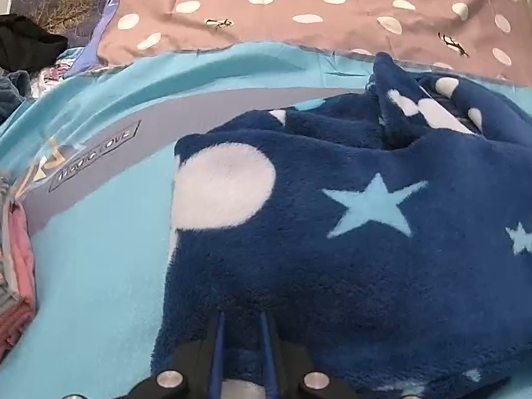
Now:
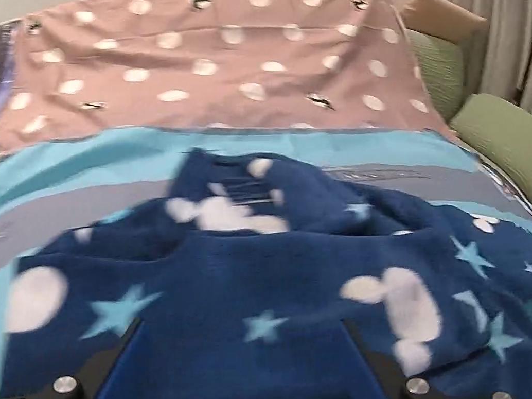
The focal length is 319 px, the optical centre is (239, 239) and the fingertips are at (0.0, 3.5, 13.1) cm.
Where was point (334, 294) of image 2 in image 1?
out of view
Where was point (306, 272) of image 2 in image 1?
out of view
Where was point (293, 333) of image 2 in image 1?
out of view
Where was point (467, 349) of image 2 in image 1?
out of view
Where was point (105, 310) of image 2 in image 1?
[352, 201]
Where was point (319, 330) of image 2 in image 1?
out of view
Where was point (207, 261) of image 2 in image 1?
[464, 155]
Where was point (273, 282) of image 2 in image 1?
[519, 195]
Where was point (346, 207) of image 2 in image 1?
out of view
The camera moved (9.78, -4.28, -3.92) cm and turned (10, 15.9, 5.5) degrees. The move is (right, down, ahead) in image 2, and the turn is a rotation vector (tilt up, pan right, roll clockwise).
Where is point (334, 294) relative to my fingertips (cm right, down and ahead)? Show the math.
Match in image 1: out of view, so can't triangulate
Depth ≈ 20.5 cm
Right of the camera ≈ 6.3 cm
Down from the camera ≈ 3.7 cm
Offset = (right, down, depth) - fingertips = (6.3, 3.7, 20.5) - (0.0, 3.5, 13.1) = (6.3, 0.2, 7.4) cm
Between the fingers? no
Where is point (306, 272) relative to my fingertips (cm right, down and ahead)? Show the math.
Match in image 1: out of view, so can't triangulate
Depth ≈ 21.3 cm
Right of the camera = (x - centre x) × depth / focal length = (306 - 239) × 21.3 / 319 = 4.5 cm
Down from the camera = (y - centre y) × depth / focal length = (272 - 239) × 21.3 / 319 = 2.2 cm
Offset = (right, down, depth) - fingertips = (4.5, 2.2, 21.3) - (0.0, 3.5, 13.1) = (4.5, -1.3, 8.2) cm
Between the fingers? no
